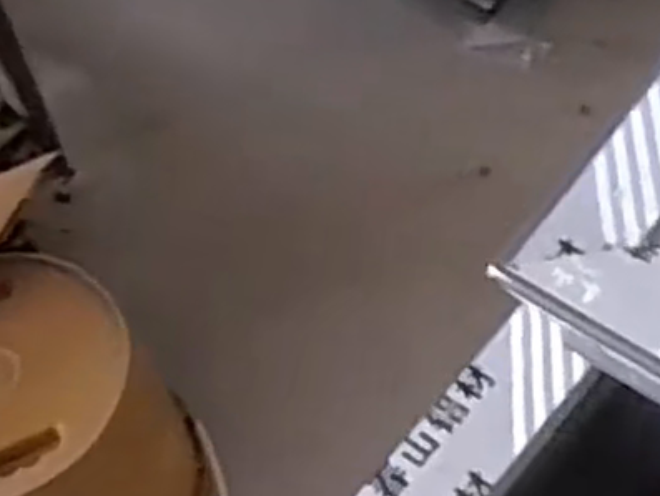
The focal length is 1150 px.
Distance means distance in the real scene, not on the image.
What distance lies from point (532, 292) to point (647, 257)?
4.5 cm

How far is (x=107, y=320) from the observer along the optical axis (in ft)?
3.625

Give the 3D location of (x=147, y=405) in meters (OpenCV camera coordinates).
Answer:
(-0.198, 0.172, 1.269)

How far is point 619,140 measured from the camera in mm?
454

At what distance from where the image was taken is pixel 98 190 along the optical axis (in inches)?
78.38

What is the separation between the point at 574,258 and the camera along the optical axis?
428 mm

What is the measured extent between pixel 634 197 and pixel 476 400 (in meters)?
0.111

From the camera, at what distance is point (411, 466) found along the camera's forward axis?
475 millimetres

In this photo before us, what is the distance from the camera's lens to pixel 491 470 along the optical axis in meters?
0.470

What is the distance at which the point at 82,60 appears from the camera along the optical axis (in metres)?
1.908

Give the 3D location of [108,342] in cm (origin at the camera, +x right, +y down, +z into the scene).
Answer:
(-20.9, 9.0, 110.6)

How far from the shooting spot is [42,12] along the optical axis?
1.876 metres

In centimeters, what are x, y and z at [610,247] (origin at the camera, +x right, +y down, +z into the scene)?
(10.6, 0.0, 42.7)

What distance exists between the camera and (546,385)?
0.485 meters
